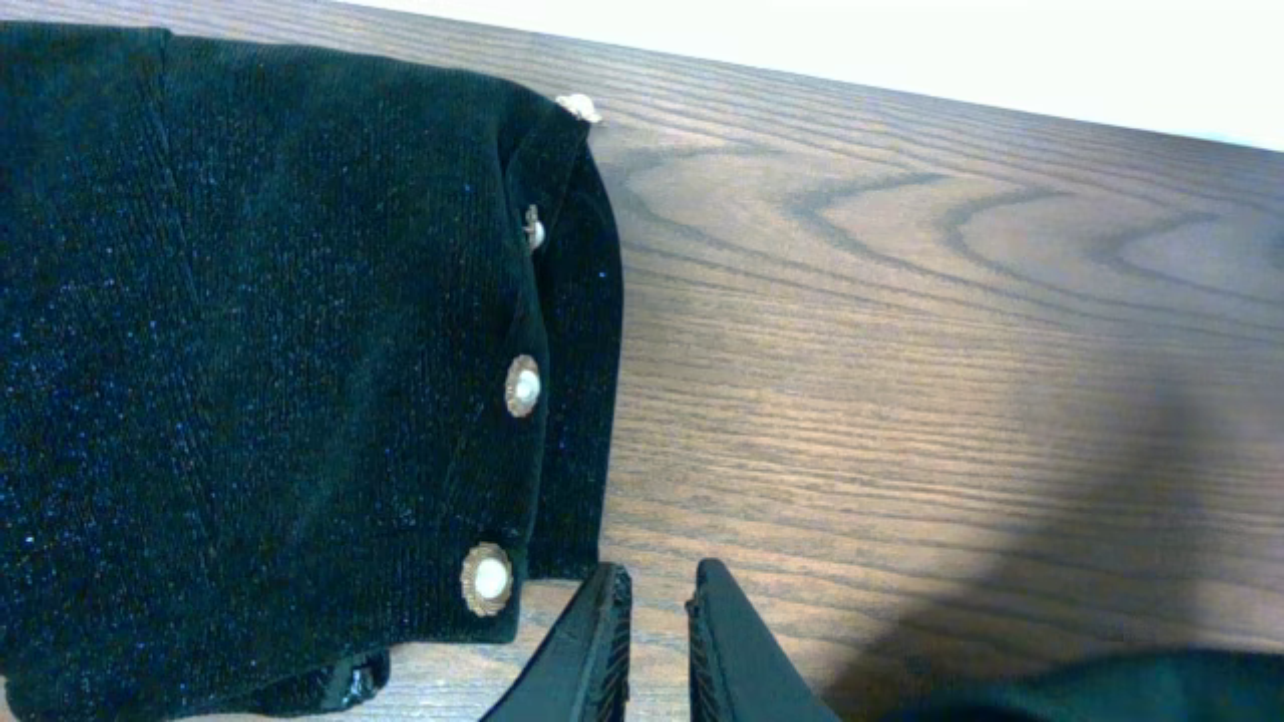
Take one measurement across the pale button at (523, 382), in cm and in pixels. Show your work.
Physical span ≈ 2.3 cm
Endpoints: (523, 355), (523, 416)
Span in the image = 416 − 355 = 61 px
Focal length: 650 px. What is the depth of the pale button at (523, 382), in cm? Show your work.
Distance from the camera = focal length × physical span / span in the image = 650 × 2.3 / 61 = 24.5 cm
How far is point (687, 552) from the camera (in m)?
0.299
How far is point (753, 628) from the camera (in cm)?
7.5
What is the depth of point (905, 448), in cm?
33.6
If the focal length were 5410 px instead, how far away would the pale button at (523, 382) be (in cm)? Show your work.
Distance from the camera = focal length × physical span / span in the image = 5410 × 2.3 / 61 = 204.0 cm
